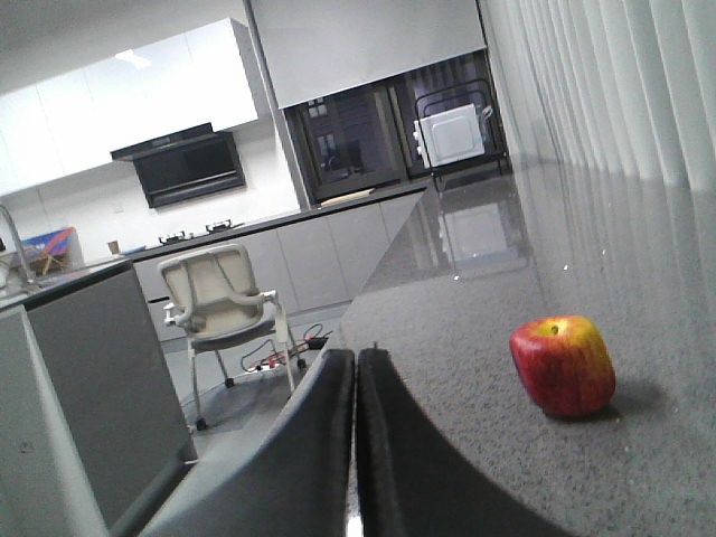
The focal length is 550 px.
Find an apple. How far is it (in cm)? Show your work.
Pixel: (563, 363)
Edge pixels: (548, 318), (580, 415)
Size in the image = sqrt((580 - 548)**2 + (415 - 318)**2) = 102 px
Physical size ~ 7.3 cm
Depth = focal length * physical size / size in the image = 550 * 7.3 / 102 = 39.4 cm
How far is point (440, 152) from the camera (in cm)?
278.5
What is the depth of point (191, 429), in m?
2.864
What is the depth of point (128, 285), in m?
2.285
